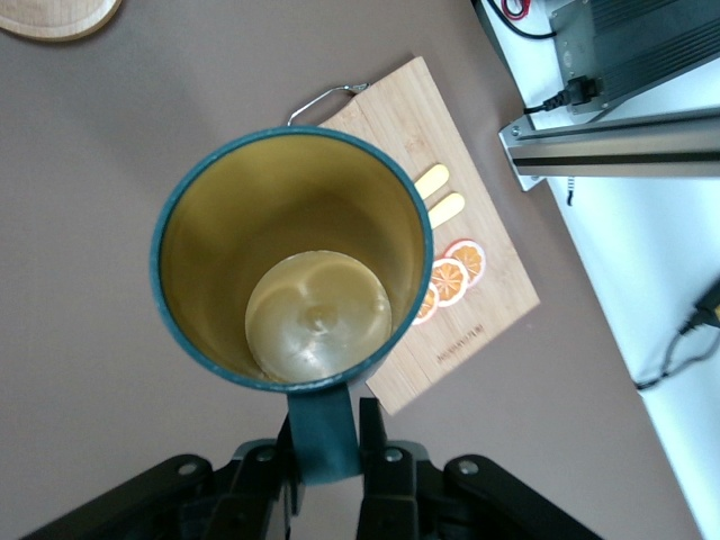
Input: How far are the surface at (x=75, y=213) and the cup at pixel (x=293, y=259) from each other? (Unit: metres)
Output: 0.330 metres
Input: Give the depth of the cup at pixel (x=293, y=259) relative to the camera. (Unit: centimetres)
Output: 17.3 centimetres
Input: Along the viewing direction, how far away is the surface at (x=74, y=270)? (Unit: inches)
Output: 16.0 inches
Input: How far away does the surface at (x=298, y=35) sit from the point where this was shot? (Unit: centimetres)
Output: 42.0 centimetres
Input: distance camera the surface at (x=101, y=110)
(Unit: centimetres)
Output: 38.5 centimetres
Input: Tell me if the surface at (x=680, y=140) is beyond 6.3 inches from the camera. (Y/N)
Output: Y
